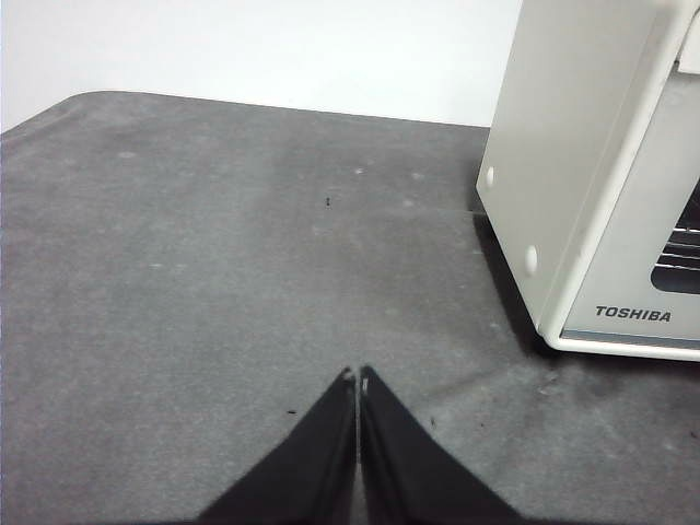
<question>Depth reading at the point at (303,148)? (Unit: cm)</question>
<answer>about 56.6 centimeters</answer>
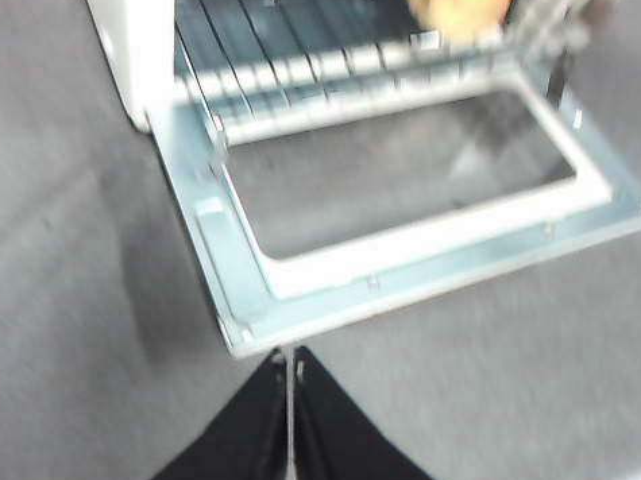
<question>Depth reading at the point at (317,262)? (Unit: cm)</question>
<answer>about 32.6 centimeters</answer>
